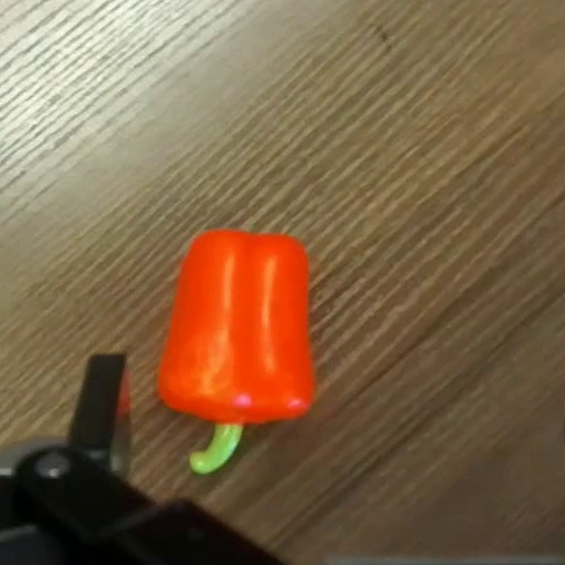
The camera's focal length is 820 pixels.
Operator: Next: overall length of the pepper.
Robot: I'd put the pepper at 7 cm.
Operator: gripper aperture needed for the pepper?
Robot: Somewhere near 5 cm.
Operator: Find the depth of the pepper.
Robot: The depth is 24 cm.
